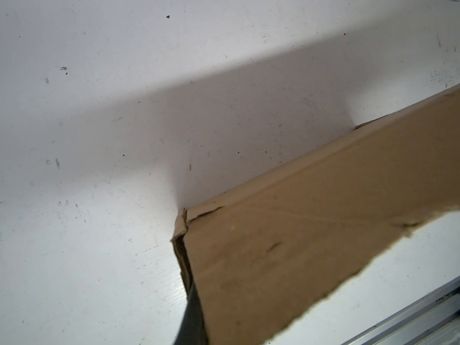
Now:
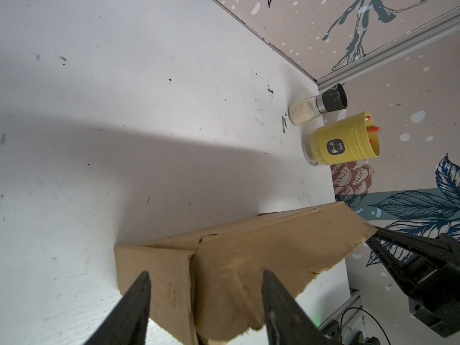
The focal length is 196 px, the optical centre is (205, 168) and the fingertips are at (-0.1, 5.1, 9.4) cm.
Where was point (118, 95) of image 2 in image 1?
[121, 72]
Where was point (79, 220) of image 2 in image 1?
[136, 205]
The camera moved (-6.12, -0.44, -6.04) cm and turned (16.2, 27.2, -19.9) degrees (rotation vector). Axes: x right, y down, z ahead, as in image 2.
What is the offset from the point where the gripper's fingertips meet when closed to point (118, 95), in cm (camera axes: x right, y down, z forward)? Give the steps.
Same point in image 1: (121, 72)
Lens distortion: small
Corrected for the turn = (121, 72) rotated by (-16.2, -27.2, 19.9) degrees = (39, 70)
Shift in x = 39 - 118 = -79 px
Pixels from centre = 39 - 205 = -166 px
Depth = (focal length · move right - pixels from centre · move ahead) / shift = (196 · (-6.12) - (-166) · (-6.04)) / (-79) = (-1199.52 - 1002.64) / (-79) = -2202.16 / (-79) = 27.9 cm
Right of the camera ≈ -12.3 cm
Down from the camera ≈ -9.7 cm
Offset = (right, down, depth) - fingertips = (-12.3, -9.7, 27.9) - (-0.1, 5.1, 9.4) = (-12.2, -14.8, 18.5) cm
Between the fingers? no
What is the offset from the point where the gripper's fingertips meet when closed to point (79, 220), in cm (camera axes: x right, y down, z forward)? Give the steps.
Same point in image 1: (136, 205)
Lens distortion: small
Corrected for the turn = (136, 205) rotated by (-16.2, -27.2, 19.9) degrees = (-46, 234)
Shift in x = -46 - 79 = -125 px
Pixels from centre = -46 - 205 = -251 px
Depth = (focal length · move right - pixels from centre · move ahead) / shift = (196 · (-6.12) - (-251) · (-6.04)) / (-125) = (-1199.52 - 1516.04) / (-125) = -2715.56 / (-125) = 21.7 cm
Right of the camera ≈ -14.0 cm
Down from the camera ≈ 5.5 cm
Offset = (right, down, depth) - fingertips = (-14.0, 5.5, 21.7) - (-0.1, 5.1, 9.4) = (-13.9, 0.4, 12.3) cm
Between the fingers? no
